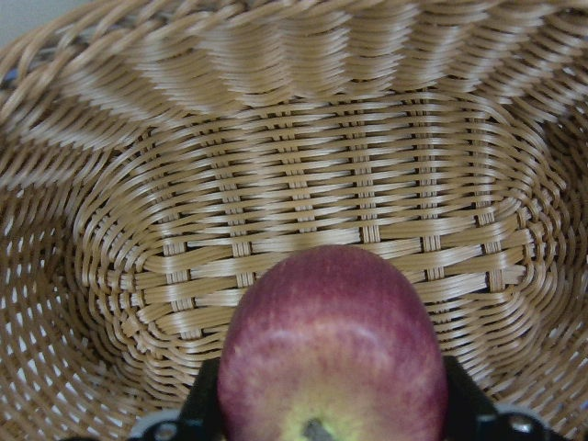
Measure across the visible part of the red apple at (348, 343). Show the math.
Real size: about 6.5 cm
Edges: (225, 343), (436, 343)
Apparent size = 436 - 225 = 211 px
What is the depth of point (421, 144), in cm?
20.7
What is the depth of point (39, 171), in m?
0.172
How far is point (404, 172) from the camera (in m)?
0.209
